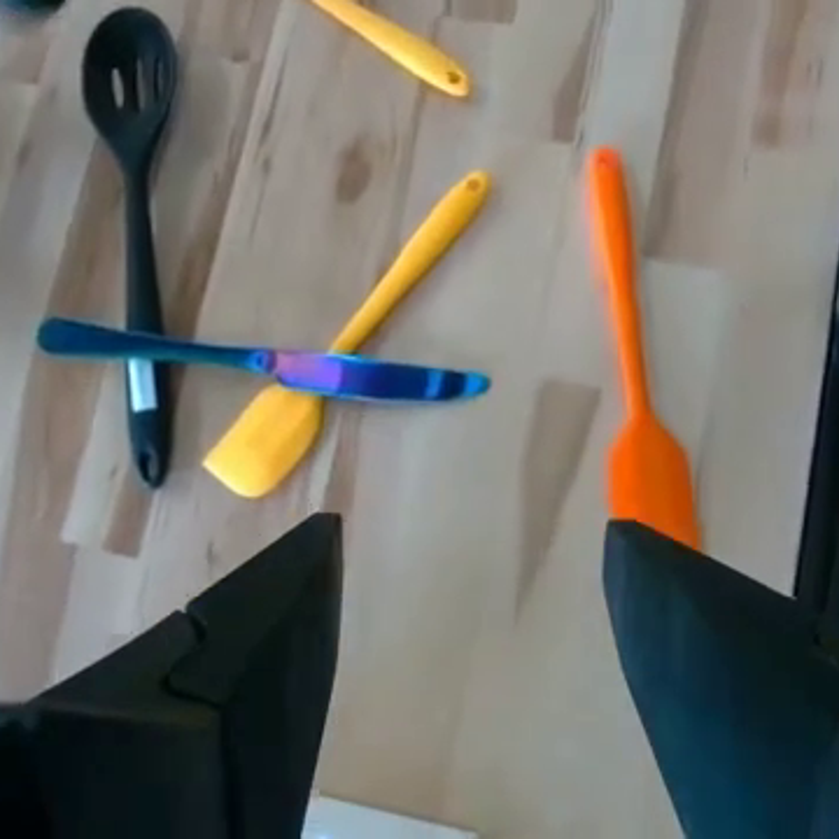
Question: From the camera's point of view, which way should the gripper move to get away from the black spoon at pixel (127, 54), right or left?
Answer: right

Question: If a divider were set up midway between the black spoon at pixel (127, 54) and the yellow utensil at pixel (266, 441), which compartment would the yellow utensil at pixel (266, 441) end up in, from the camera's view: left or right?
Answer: right

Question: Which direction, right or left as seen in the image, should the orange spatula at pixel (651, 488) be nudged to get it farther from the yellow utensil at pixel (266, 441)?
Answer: right

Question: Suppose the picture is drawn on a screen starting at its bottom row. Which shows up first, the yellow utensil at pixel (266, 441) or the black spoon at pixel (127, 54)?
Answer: the yellow utensil

